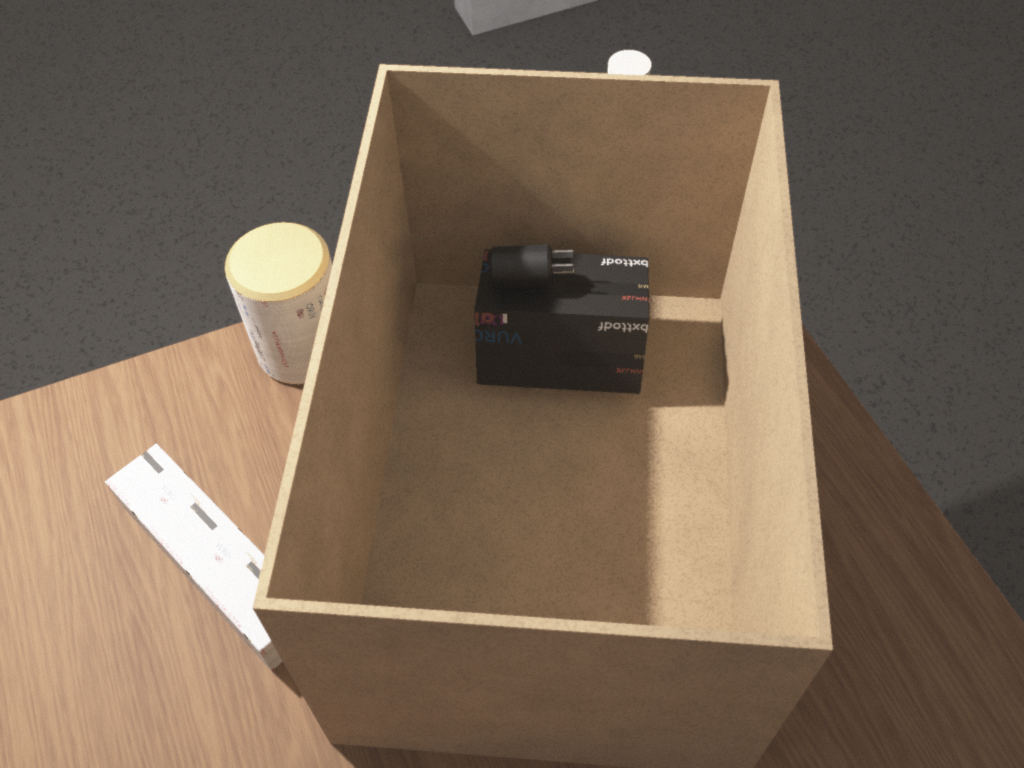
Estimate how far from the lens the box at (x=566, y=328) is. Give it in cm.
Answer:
73.9
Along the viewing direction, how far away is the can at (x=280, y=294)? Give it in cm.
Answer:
72.0
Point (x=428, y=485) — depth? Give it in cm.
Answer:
75.3
